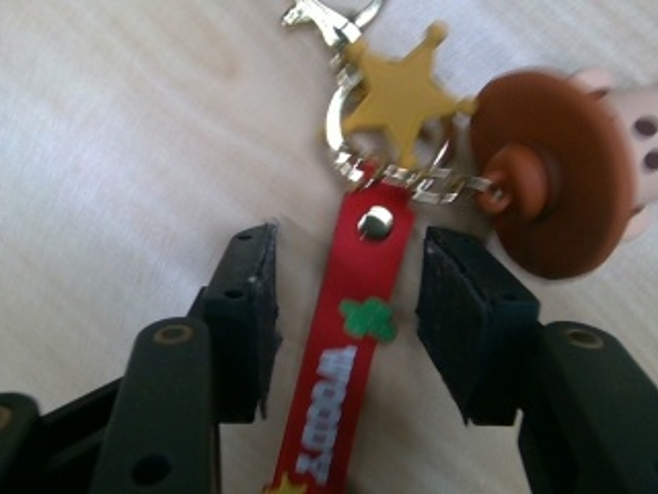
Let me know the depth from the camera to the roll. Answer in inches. No roll in this image.
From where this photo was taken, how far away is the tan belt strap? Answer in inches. No tan belt strap in this image.
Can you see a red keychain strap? Yes.
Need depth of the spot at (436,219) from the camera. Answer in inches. About 4.4 inches.
